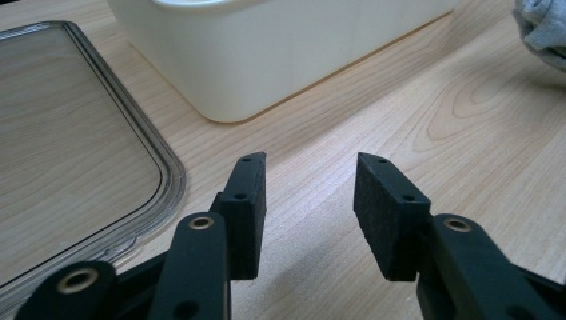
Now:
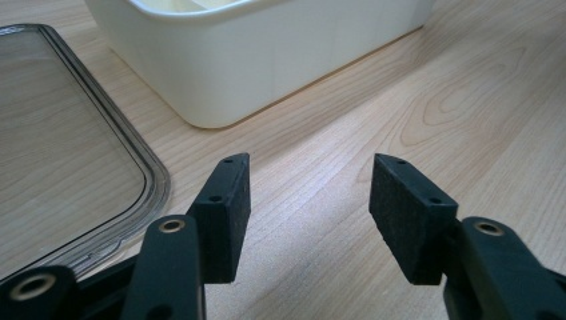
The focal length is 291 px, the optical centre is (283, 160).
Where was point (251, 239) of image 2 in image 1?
[267, 238]
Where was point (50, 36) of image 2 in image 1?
[73, 32]
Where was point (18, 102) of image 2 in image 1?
[42, 97]
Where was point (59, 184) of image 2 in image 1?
[79, 179]
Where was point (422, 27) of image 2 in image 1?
[452, 11]
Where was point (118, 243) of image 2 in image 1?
[133, 239]
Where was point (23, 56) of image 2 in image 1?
[48, 53]
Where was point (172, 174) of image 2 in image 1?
[188, 169]
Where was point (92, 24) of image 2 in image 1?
[112, 19]
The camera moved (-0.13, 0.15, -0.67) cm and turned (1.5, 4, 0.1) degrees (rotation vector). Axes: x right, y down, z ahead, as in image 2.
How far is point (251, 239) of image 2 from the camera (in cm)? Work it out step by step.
Match in image 1: (267, 238)
Lens distortion: small
Without the rotation = (267, 238) rotated by (-1.5, -4, -0.1) degrees = (246, 247)
Disparity in y = 247 - 239 = 8 px, too small to triangulate
Depth by eye ~ 14.0 cm
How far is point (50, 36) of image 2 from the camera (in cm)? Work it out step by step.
Match in image 1: (73, 32)
Lens distortion: small
Without the rotation = (73, 32) rotated by (-1.5, -4, -0.1) degrees = (43, 35)
Disparity in x = 43 - 50 = -7 px, too small to triangulate
Depth by eye ~ 27.8 cm
